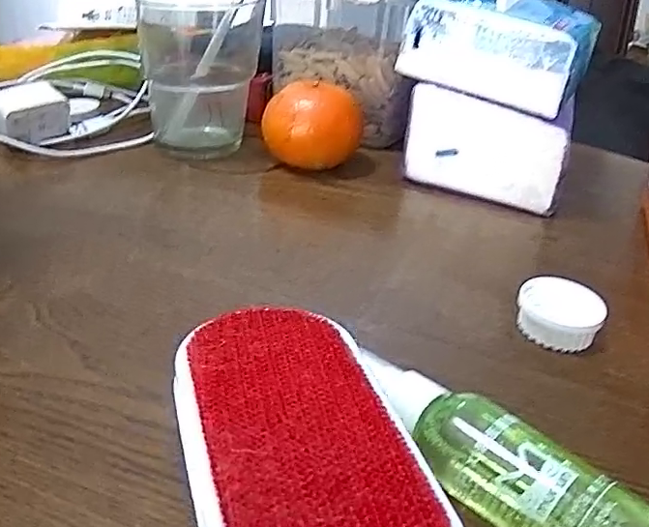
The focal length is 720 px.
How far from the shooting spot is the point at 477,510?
0.703 ft

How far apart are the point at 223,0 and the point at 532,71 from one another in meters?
0.228

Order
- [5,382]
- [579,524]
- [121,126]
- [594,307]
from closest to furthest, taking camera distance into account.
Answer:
[579,524], [5,382], [594,307], [121,126]

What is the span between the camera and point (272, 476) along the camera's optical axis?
0.458 ft

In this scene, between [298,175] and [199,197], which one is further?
[298,175]

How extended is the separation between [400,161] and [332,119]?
0.073 metres

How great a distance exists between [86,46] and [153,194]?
23.6cm

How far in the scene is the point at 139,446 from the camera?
24.2 centimetres

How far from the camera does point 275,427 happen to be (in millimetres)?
154

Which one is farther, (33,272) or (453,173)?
(453,173)

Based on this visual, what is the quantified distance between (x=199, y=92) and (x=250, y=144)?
0.063 m

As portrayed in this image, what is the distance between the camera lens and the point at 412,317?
1.072 feet

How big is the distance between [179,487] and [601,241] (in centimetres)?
30.7

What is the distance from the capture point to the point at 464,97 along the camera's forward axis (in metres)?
0.427

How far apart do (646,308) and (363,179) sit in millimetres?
197

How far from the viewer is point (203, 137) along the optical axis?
476 millimetres

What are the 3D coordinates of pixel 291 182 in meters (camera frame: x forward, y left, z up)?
(0.454, 0.021, 0.051)

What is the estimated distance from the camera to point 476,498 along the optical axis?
212 millimetres

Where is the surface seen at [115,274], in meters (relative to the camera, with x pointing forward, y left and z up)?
(0.344, 0.102, -0.003)

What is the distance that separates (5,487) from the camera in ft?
0.716

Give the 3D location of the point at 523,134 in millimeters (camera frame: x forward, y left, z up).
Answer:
(424, -119, 81)

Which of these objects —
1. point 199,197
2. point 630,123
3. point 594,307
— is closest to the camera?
point 594,307

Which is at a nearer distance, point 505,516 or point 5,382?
point 505,516
